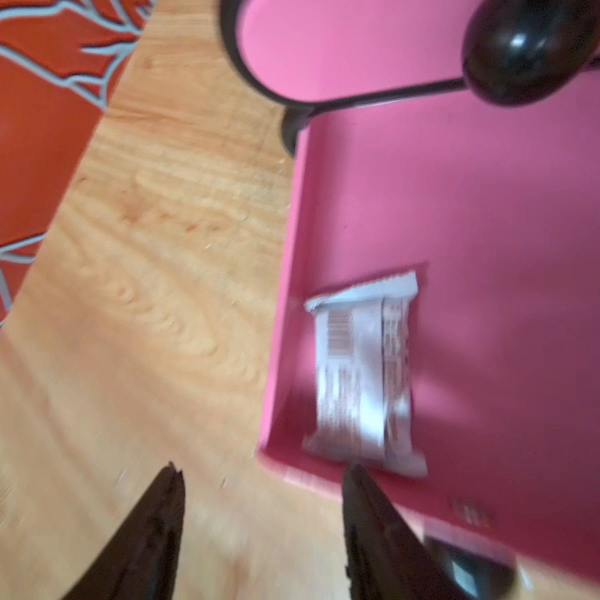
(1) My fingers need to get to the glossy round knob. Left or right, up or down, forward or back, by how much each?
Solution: 7.4 cm to the right, 10.4 cm up, 5.1 cm forward
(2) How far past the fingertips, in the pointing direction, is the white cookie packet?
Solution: Roughly 4.5 cm
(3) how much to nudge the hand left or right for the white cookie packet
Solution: 4.4 cm to the right
